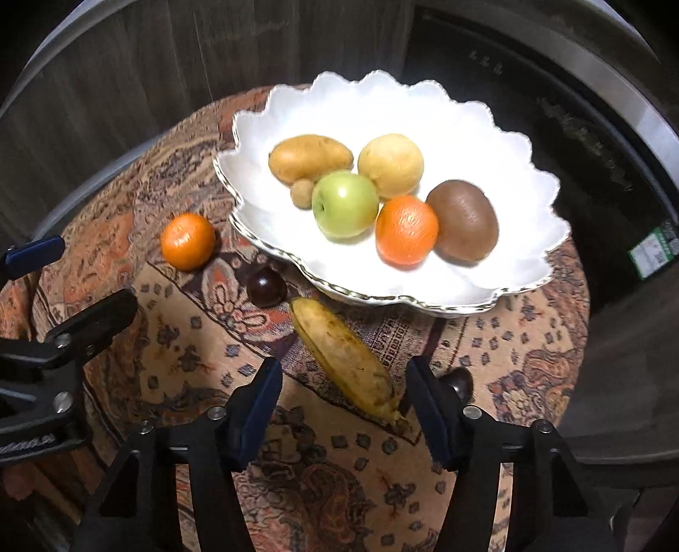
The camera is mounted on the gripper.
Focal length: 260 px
Right or left? Which way must the white scalloped bowl at (461, 142) be moved for it to appear horizontally centred in the photo? Return JSON.
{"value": "left"}
In this wrist-camera image, is the white scalloped bowl at (461, 142) closer to the camera than the patterned cloth at (335, 482) or farther from it? Return JSON.
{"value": "farther"}
Looking through the camera, how would the small dark fruit at (267, 290) have to move, left/right, up/down and forward/back, to end up at the patterned cloth at (335, 482)? In cm, please. Count right and down and forward as positive. Return JSON.
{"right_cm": 4.4, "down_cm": 12.0, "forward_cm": -3.2}
Compared with the small dark fruit at (267, 290), is the large orange at (406, 226) further right or left in the photo? Return JSON.
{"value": "right"}
Is the large orange at (406, 226) more than 6cm wide? Return JSON.
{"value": false}
Vertical direction only, in the image: which way is the large orange at (406, 226) from the patterned cloth at (335, 482), up or down? Return JSON.
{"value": "up"}
The white scalloped bowl at (461, 142) is fixed in place; which horizontal direction should the banana be shifted to reach it? Return JSON.
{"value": "right"}
